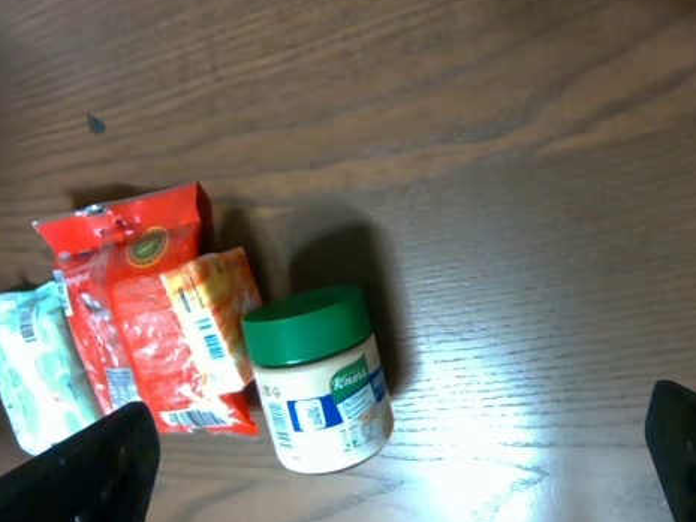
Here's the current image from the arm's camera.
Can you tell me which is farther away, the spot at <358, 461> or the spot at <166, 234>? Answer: The spot at <166, 234> sits farther back.
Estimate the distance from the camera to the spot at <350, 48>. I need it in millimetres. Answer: Estimated at 259 millimetres.
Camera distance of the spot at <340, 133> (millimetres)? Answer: It's about 271 millimetres away.
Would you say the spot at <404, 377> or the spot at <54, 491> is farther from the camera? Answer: The spot at <404, 377> is further.
